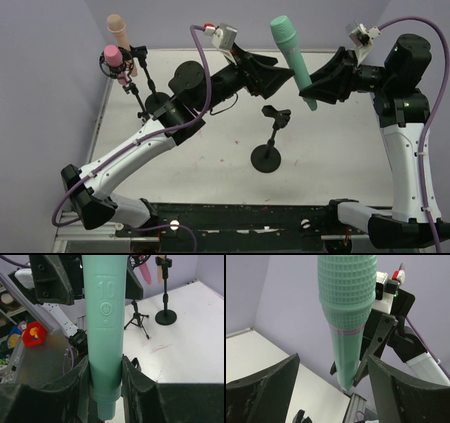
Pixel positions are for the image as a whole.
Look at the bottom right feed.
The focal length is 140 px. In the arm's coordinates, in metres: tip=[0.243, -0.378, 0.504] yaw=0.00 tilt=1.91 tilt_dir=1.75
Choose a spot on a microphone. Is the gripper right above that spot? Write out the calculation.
Microphone: at (347, 325)
Going straight down, the gripper lands at: (333, 358)
Gap right in the image ≈ -0.008 m, ignoring height (the point only appears right of the landing spot because of the viewpoint)
Gap up in the image ≈ -0.012 m, ignoring height (the point only appears above the landing spot because of the viewpoint)
Image right, in the arm's axes = (cos(yaw), sin(yaw)) = (cos(0.00), sin(0.00)) = (1.000, 0.000)
Image up, in the arm's axes = (-sin(yaw), cos(yaw)) = (0.000, 1.000)
Move = gap right × image right + gap up × image up = -0.008 × (1.000, 0.000) + (-0.012) × (0.000, 1.000) = (-0.008, -0.012) m
Goal = tip + move = (0.243, -0.378) + (-0.008, -0.012) = (0.235, -0.390) m
Length of the move = √((-0.008)² + (-0.012)²) = 0.014 m
Lined up (within 0.02 m)? 0.014 < 0.02, so yes
